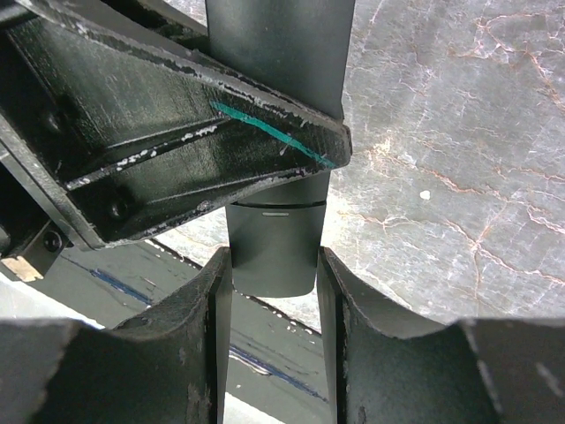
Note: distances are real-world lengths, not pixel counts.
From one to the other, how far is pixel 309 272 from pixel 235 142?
0.236ft

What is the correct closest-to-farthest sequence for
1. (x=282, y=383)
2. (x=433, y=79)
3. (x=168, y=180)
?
(x=168, y=180) → (x=433, y=79) → (x=282, y=383)

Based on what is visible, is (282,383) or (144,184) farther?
(282,383)

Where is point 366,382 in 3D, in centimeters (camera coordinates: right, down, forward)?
(1.6, 3.2, 6.5)

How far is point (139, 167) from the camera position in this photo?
103 millimetres

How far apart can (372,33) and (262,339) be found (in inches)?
10.30

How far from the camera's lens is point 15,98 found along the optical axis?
8.0 centimetres

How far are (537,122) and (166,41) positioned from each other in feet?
0.776

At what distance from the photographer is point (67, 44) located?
0.082 meters

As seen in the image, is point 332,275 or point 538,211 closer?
point 332,275

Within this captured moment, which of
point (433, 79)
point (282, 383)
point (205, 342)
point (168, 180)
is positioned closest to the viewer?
point (205, 342)

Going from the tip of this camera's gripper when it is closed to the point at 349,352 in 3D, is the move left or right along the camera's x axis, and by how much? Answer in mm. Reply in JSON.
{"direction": "right", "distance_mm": 18}

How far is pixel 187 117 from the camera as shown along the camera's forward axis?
3.70 inches

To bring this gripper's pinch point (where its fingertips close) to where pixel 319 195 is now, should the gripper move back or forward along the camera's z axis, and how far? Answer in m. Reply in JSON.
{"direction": "back", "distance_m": 0.026}

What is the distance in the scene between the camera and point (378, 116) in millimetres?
233

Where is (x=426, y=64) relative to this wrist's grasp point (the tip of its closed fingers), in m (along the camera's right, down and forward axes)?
(0.095, -0.112, 0.068)

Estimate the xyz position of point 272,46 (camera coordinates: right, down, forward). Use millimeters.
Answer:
(-2, -43, 89)

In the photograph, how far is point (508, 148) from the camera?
0.228 m

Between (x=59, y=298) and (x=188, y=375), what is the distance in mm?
337

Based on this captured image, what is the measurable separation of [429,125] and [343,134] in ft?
0.519

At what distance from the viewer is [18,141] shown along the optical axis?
0.266 feet

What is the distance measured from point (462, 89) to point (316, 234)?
0.521ft

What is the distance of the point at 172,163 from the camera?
0.103 meters

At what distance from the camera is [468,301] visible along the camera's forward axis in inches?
10.73

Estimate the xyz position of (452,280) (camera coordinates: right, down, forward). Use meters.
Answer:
(0.134, 0.053, 0.268)

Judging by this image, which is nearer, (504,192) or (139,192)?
(139,192)

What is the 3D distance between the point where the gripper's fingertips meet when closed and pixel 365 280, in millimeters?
153
